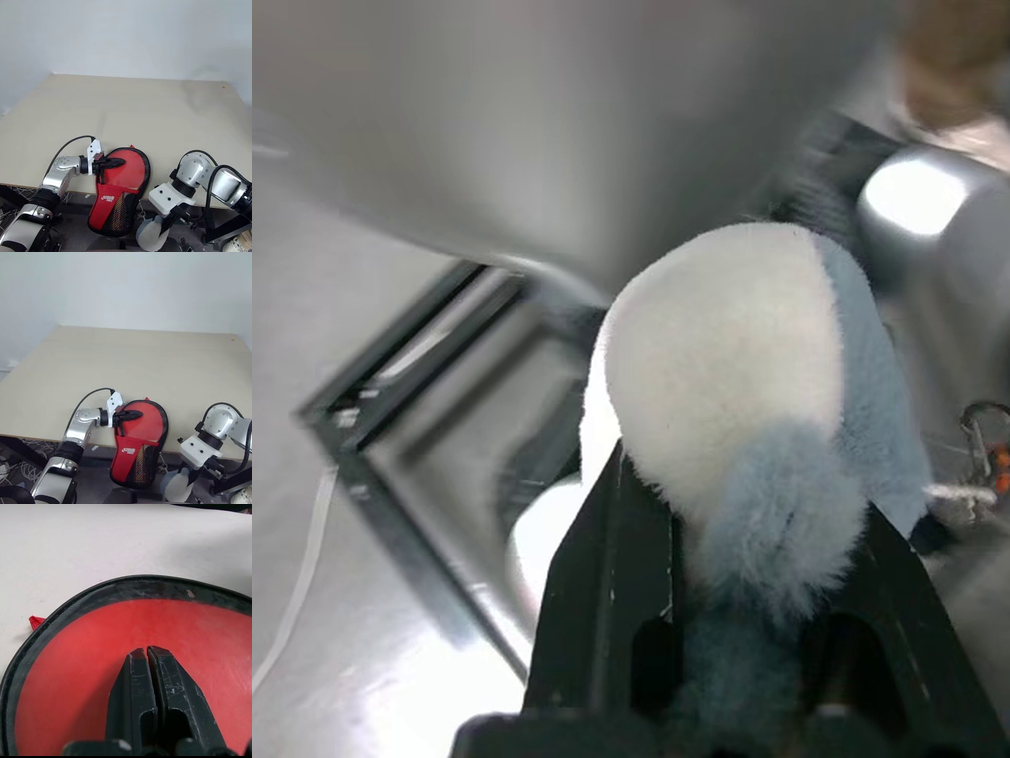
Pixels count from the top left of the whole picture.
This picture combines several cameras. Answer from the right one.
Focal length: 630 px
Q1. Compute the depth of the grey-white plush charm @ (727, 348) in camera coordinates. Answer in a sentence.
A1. The photo places the grey-white plush charm @ (727, 348) at a depth of 77 millimeters.

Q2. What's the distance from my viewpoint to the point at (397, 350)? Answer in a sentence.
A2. From the viewpoint of this photo, the point at (397, 350) is 938 millimeters away.

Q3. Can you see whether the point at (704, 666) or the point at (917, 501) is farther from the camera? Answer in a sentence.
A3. Of the pair the point at (704, 666) and the point at (917, 501), the one farther out is the point at (917, 501).

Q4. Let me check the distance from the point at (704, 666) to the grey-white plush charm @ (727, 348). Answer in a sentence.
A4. The Euclidean distance from the point at (704, 666) to the grey-white plush charm @ (727, 348) measures 36 millimeters.

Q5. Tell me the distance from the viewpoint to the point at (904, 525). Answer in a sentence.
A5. The point at (904, 525) is at a depth of 86 millimeters.

